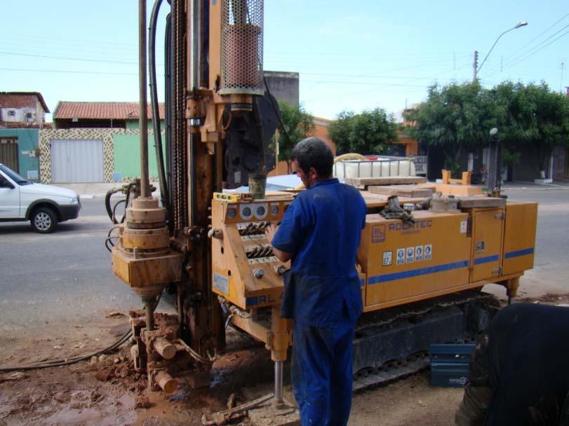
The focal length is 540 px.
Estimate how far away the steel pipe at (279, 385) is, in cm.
385.2
